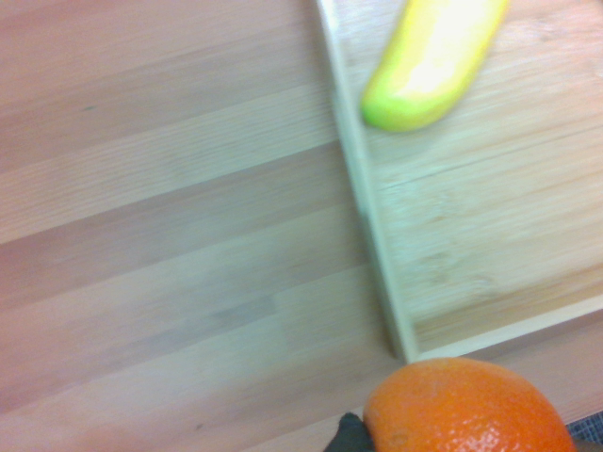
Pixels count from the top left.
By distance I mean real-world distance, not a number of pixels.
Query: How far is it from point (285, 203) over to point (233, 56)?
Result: distance from point (285, 203) to point (233, 56) is roughly 11.3 cm
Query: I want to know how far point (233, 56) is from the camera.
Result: From the viewpoint of this photo, point (233, 56) is 41.3 cm away.
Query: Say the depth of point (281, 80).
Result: Looking through the camera, point (281, 80) is about 41.6 cm away.
